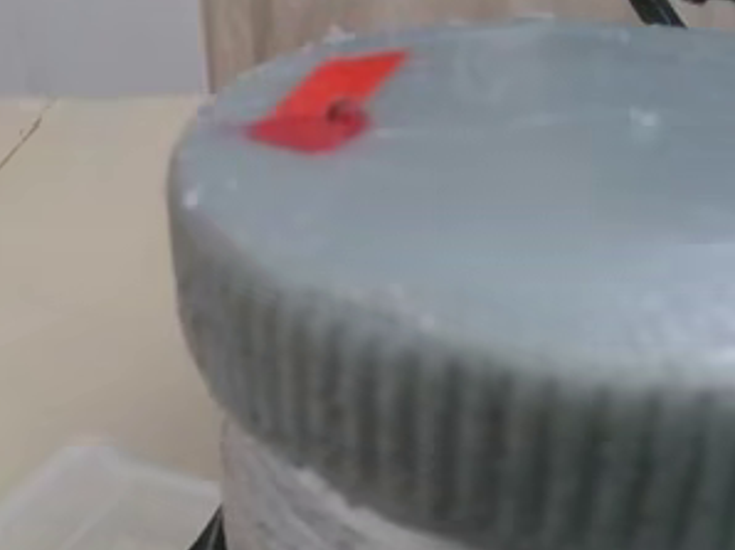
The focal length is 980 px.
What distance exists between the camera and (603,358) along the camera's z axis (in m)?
0.051

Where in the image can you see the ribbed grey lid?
(684, 282)

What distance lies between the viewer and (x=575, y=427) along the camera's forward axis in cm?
5.2

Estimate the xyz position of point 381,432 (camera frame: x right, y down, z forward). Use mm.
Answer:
(1, 9, 56)

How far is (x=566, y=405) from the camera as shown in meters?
0.051

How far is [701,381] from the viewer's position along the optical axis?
0.162 feet

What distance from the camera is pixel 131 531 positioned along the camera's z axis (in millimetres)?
266

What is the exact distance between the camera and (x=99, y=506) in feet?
0.855

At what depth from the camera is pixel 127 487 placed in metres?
0.262

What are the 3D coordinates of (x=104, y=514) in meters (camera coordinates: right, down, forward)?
(-0.070, 0.064, 0.261)

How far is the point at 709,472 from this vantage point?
0.168 feet
